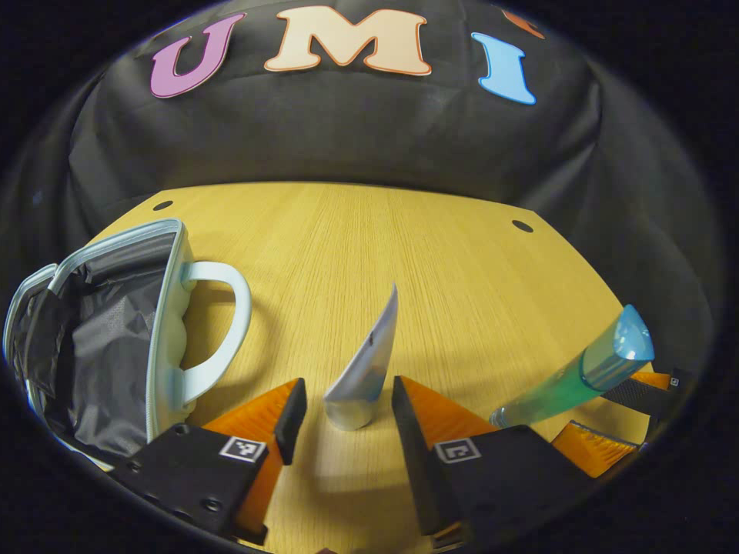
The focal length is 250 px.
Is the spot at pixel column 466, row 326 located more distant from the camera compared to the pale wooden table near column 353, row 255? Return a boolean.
False

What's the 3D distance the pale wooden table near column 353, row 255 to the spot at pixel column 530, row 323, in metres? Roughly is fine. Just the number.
0.23

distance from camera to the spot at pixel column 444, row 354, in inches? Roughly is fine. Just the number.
8

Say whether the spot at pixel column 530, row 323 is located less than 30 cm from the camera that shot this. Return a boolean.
True

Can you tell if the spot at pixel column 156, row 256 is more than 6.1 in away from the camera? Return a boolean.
True

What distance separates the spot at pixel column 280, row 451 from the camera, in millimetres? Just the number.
68

